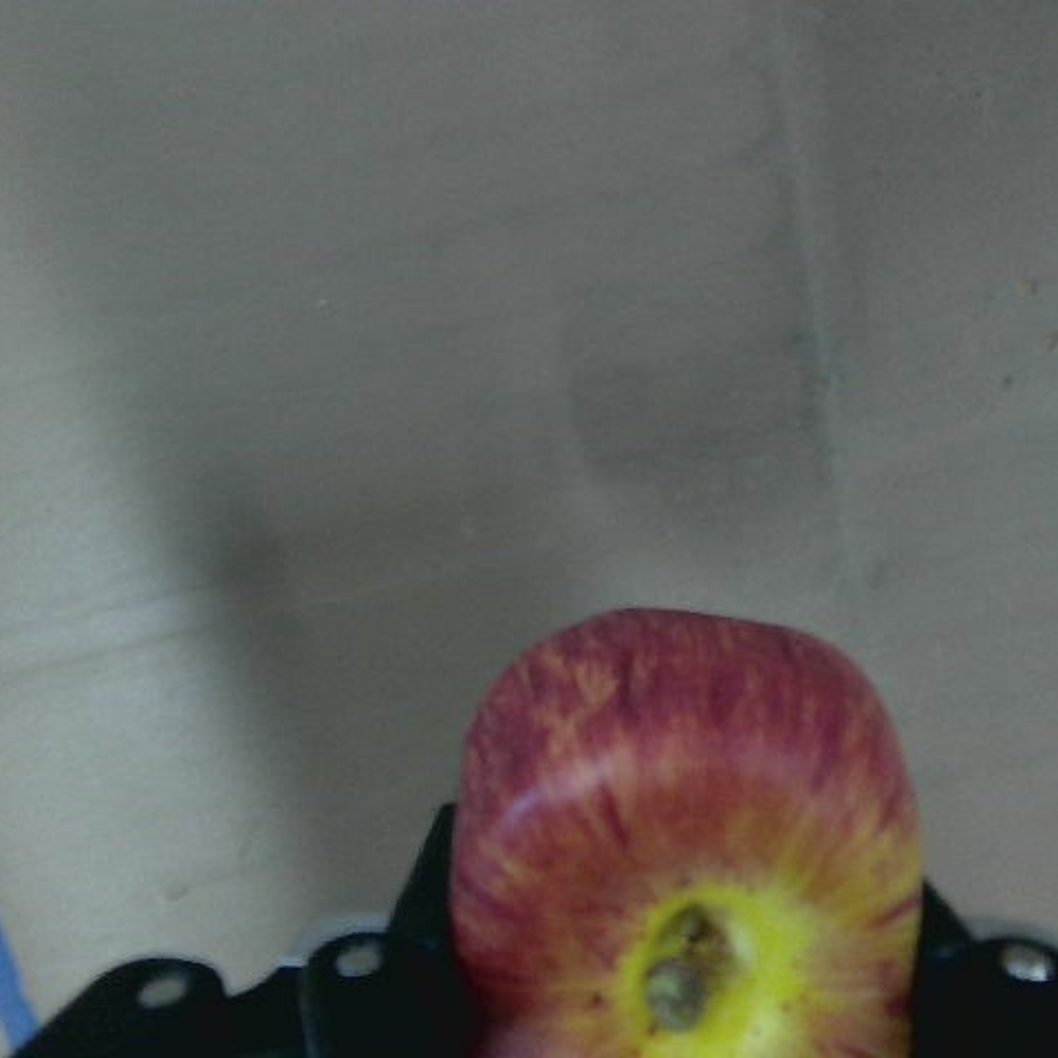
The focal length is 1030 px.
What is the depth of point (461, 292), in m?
0.233
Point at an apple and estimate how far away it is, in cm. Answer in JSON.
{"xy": [688, 836], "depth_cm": 11.2}
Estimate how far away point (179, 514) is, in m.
0.245
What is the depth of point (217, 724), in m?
0.261
